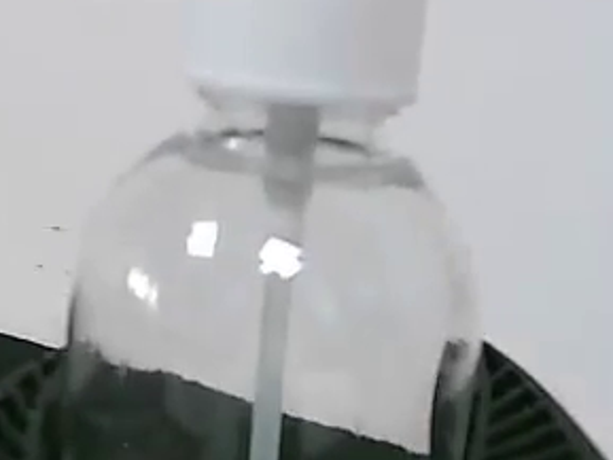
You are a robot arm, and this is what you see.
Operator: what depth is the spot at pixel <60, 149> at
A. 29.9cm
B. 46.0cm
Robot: A
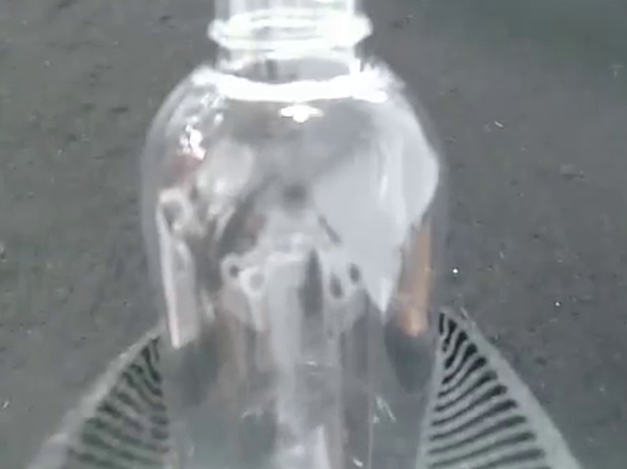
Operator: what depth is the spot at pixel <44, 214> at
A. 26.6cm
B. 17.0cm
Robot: A
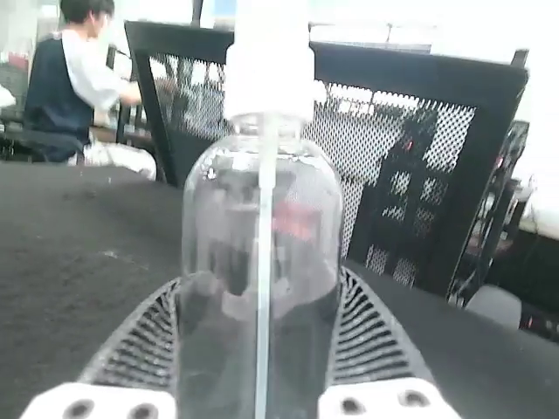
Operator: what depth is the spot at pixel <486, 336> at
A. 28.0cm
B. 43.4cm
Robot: A
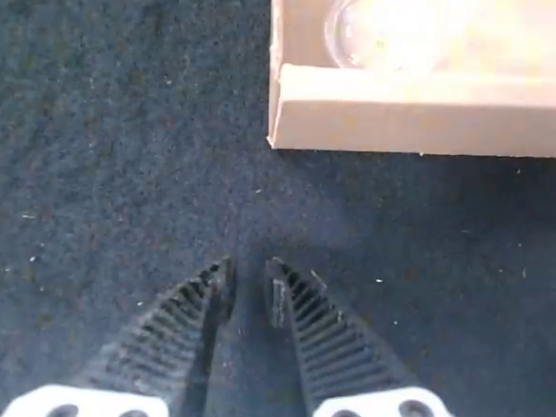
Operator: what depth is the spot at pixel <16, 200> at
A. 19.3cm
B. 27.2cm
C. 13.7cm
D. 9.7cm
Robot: C
